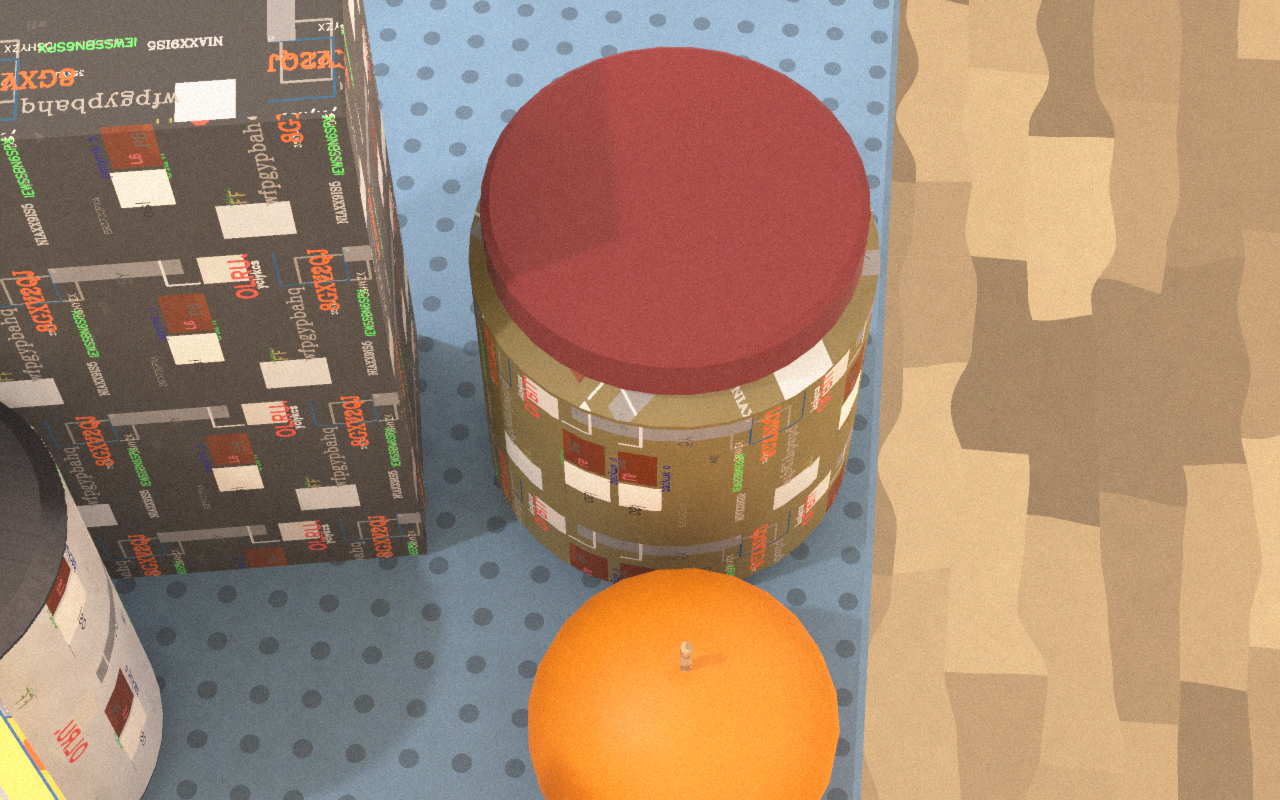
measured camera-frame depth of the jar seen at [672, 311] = 46 cm
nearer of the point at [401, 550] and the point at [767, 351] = the point at [767, 351]
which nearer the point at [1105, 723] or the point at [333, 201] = the point at [333, 201]
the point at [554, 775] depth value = 48 cm
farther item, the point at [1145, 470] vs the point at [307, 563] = the point at [1145, 470]
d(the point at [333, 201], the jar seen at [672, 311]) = 8 cm
